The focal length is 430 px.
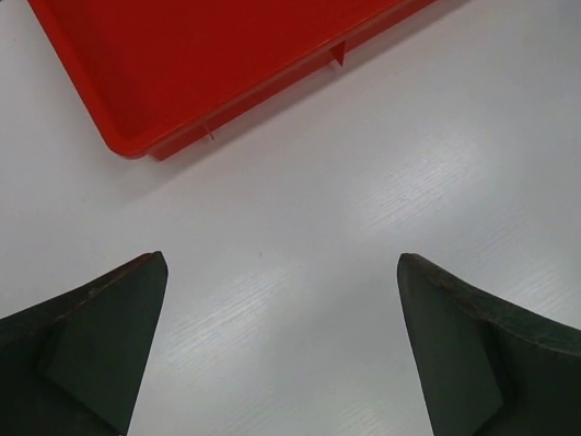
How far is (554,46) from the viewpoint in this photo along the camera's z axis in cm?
41.8

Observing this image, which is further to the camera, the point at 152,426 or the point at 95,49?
the point at 95,49

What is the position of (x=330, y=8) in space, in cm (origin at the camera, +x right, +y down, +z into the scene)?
(4.1, -21.4, 43.3)

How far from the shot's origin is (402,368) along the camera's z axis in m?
0.368

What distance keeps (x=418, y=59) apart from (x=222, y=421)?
0.383 metres

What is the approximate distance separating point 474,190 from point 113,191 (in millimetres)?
340

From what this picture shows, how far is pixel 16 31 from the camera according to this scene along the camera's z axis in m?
0.442

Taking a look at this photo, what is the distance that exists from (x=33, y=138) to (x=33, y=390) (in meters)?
0.414

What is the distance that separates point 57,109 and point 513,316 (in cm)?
45.5

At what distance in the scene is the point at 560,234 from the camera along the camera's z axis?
38.4 centimetres

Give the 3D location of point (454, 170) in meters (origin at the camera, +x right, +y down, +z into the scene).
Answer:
(0.154, -0.045, 0.399)

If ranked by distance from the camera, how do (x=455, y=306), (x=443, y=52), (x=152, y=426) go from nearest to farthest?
(x=455, y=306), (x=152, y=426), (x=443, y=52)

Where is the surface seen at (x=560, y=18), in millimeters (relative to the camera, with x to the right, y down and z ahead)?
(275, -203, 424)

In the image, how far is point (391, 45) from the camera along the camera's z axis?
424 millimetres

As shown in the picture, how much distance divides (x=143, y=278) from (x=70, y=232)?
0.314m

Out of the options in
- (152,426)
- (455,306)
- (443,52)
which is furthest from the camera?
(443,52)

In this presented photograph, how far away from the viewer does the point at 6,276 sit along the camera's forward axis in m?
0.395

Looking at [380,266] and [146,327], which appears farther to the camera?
[380,266]

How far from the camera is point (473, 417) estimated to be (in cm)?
8.7

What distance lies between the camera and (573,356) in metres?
0.057

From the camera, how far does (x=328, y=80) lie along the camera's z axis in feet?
1.377

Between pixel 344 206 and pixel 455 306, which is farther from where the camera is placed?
pixel 344 206

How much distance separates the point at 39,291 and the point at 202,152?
0.195 metres
